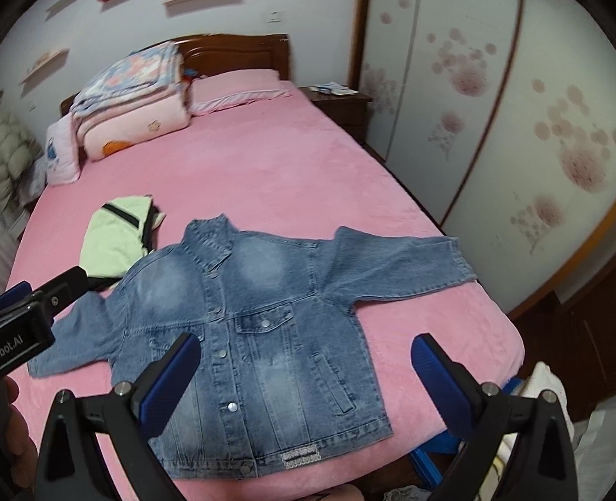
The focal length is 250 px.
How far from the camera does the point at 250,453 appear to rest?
31.9cm

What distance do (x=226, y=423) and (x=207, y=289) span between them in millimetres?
309

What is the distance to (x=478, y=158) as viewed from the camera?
1039mm

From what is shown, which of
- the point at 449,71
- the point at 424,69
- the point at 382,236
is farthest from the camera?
the point at 424,69

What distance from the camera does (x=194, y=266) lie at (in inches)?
23.03

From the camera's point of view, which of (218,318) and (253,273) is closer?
(218,318)

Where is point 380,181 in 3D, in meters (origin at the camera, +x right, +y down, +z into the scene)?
(0.260, -0.247, 0.847)

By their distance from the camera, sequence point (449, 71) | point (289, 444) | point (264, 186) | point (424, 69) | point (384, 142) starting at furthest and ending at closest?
point (384, 142)
point (424, 69)
point (449, 71)
point (264, 186)
point (289, 444)

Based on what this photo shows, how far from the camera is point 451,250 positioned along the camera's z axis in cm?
63.7

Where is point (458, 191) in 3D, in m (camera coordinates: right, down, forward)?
(0.883, -0.355, 1.257)

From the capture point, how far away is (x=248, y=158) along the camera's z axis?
91.4 centimetres

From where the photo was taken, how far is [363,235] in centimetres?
62.7

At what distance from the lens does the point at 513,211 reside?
913 mm

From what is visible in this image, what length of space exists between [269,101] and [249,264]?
120.8 cm

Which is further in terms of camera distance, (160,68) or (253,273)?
(160,68)

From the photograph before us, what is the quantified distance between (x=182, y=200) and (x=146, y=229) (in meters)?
0.187

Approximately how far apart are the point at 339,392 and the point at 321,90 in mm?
1882

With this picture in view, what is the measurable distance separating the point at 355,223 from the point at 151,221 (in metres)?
0.598

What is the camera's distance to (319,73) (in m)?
1.725

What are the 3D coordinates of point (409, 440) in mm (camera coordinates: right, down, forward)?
(194, 356, 345)

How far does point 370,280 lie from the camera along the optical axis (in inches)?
22.35

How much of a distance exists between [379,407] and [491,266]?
118.6 centimetres

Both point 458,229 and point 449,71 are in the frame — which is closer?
point 449,71
